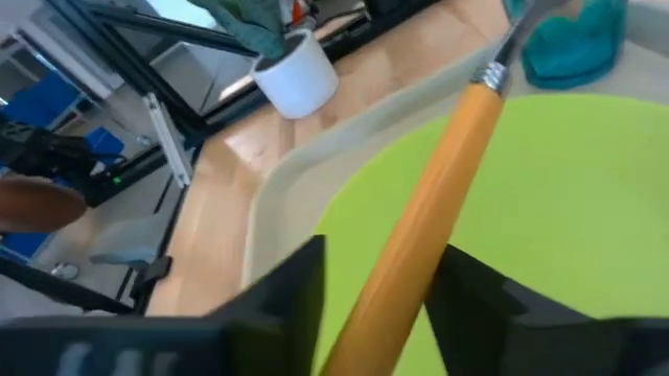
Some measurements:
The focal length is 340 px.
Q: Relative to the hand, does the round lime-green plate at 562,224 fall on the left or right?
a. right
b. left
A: a
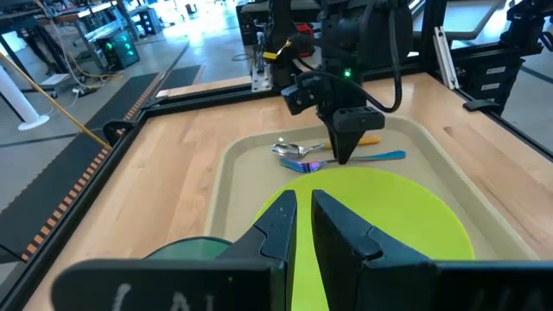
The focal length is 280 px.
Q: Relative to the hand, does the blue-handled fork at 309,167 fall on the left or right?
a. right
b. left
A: a
